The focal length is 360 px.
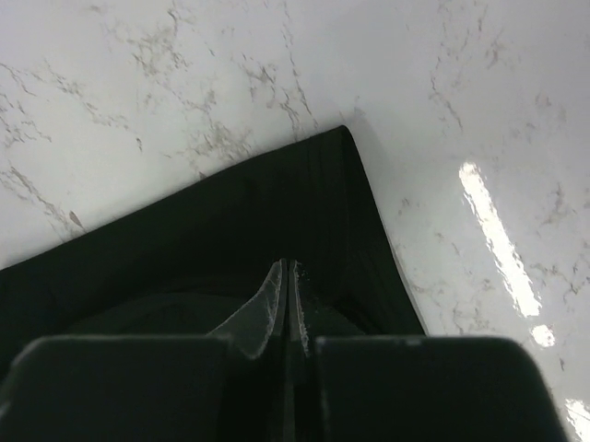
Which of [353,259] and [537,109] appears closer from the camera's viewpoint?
[537,109]

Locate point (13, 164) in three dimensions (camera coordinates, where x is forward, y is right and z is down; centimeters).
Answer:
(28.9, -22.7, -4.7)

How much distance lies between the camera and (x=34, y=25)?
247mm

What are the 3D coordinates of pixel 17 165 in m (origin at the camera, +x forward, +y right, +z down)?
(0.288, -0.224, -0.046)

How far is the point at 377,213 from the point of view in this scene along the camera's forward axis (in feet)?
0.64

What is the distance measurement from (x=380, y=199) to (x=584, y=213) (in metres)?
0.09

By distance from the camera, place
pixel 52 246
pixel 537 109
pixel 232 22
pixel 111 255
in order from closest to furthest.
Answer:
pixel 537 109 < pixel 232 22 < pixel 111 255 < pixel 52 246

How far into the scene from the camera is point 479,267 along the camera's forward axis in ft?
0.60

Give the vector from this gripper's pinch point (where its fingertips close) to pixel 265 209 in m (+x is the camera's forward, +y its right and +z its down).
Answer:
(0.066, -0.014, -0.028)

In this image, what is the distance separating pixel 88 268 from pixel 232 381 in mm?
286

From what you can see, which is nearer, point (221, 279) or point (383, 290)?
point (383, 290)

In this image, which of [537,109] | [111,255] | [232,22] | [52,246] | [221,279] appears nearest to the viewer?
[537,109]

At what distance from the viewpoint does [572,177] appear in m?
0.16

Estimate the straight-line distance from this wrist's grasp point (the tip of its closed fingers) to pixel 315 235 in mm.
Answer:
63

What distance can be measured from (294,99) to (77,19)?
16.0cm

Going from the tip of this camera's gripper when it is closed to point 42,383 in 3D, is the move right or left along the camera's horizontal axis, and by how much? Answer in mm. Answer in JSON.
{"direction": "left", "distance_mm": 20}

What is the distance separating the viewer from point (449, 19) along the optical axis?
16.2 centimetres

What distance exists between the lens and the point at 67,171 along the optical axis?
0.27m

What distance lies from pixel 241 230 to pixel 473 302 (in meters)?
0.14

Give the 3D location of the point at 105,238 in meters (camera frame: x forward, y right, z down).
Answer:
(0.268, -0.140, 0.013)

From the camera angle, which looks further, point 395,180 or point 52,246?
point 52,246

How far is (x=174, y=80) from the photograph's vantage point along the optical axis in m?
0.22

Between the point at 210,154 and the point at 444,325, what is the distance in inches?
6.65

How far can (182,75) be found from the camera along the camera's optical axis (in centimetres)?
21.6

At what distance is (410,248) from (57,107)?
0.855 feet

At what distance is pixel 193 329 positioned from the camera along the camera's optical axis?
10.33 inches

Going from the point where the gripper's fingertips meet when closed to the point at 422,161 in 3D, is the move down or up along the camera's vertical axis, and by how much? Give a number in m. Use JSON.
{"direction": "up", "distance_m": 0.051}
